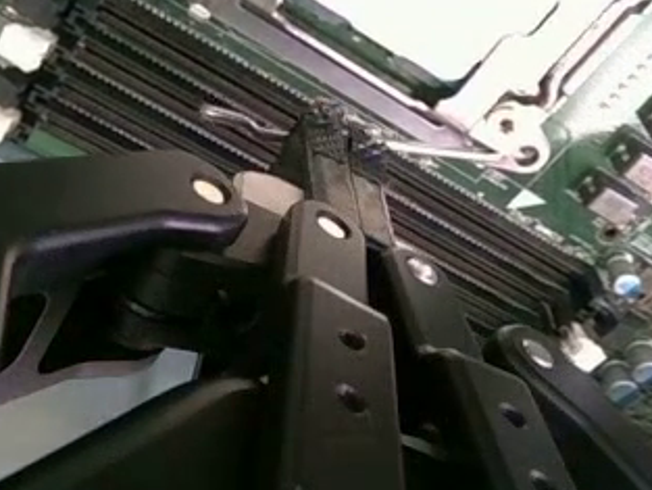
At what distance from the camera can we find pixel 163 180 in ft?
0.353

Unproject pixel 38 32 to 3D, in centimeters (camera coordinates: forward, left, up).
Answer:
(15.4, 5.5, 4.1)

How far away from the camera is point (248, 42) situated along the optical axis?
0.564 feet

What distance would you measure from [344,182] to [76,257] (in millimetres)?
59

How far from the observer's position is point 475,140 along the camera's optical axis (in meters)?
0.186

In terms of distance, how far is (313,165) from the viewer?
0.140 m

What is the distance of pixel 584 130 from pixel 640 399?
9.3cm

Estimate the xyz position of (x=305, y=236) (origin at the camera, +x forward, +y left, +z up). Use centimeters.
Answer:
(11.2, 0.3, 0.1)

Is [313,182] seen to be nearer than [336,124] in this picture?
Yes

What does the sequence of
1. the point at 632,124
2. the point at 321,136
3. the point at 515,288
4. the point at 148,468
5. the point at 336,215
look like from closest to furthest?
the point at 148,468 < the point at 336,215 < the point at 321,136 < the point at 632,124 < the point at 515,288

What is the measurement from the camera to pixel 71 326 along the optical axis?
10.4cm

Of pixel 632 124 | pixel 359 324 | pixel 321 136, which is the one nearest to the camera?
pixel 359 324

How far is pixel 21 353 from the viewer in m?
0.092

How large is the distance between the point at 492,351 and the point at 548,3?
0.078 meters

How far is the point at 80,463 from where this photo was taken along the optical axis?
0.069 meters

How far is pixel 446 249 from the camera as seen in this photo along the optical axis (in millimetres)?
204

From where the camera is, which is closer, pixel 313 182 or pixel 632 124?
pixel 313 182

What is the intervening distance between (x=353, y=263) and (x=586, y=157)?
0.098 meters

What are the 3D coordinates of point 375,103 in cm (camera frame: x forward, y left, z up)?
(18.1, -1.1, 3.1)

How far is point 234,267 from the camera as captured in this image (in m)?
0.109

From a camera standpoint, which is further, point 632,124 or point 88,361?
point 632,124

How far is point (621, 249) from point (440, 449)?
130 millimetres
